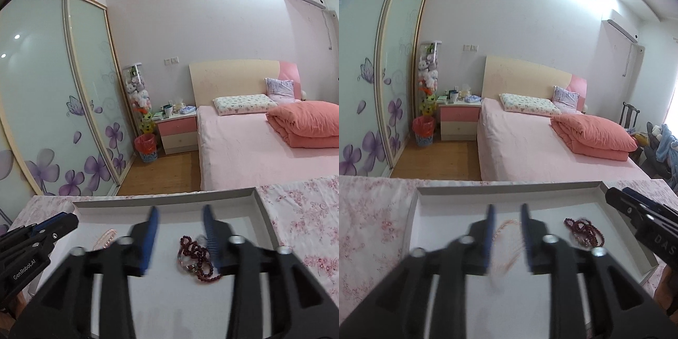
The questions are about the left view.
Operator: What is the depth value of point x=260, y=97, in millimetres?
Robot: It's about 1430 millimetres away.
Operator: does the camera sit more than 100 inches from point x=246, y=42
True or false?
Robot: false
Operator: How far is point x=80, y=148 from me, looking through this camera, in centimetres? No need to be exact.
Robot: I'd say 115 centimetres.
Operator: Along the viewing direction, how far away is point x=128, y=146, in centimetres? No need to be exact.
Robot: Estimated at 195 centimetres.
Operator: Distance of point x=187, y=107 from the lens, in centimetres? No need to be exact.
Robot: It's about 180 centimetres away.
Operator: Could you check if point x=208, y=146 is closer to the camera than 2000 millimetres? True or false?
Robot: true
